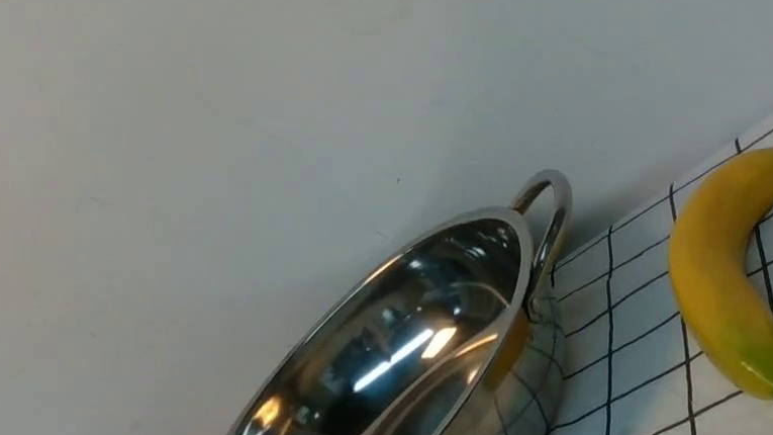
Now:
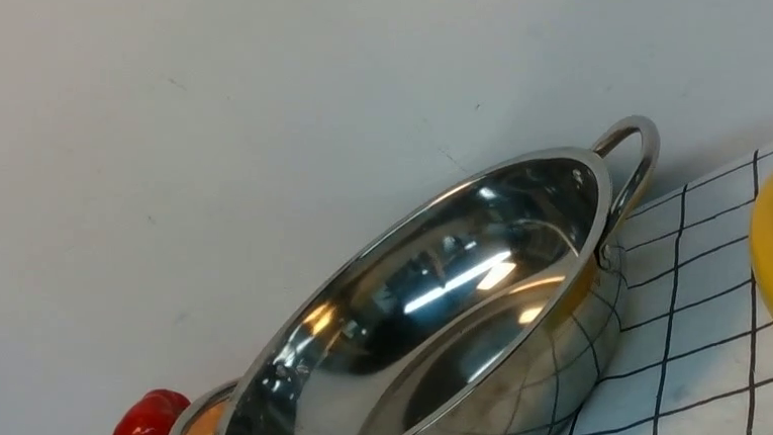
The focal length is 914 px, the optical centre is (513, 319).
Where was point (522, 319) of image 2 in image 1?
[469, 379]
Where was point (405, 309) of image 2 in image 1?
[355, 387]
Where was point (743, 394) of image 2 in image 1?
[684, 425]
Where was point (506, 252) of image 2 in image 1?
[445, 317]
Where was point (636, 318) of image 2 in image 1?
[576, 364]
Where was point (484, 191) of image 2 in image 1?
[414, 262]
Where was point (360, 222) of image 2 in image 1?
[300, 306]
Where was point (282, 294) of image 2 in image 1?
[233, 389]
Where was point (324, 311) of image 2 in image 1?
[273, 402]
